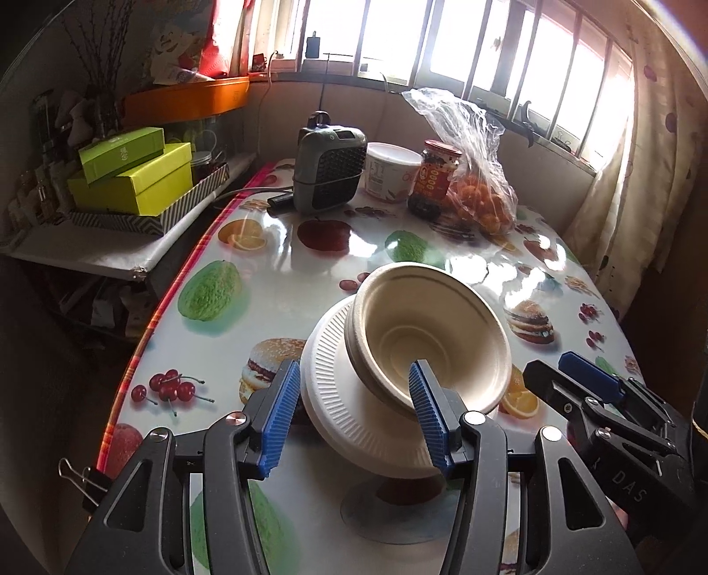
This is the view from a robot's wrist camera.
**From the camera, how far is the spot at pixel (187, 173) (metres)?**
Close to 0.394 m.

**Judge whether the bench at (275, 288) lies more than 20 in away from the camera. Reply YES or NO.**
NO

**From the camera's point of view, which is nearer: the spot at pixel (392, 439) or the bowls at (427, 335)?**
Pretty sure it's the spot at pixel (392, 439).

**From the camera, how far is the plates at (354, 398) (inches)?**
The camera is 7.8 in from the plates at (354, 398).

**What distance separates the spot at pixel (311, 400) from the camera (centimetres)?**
It's roughly 18.2 cm from the lens.

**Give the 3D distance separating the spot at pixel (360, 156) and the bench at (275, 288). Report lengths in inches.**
9.4 in

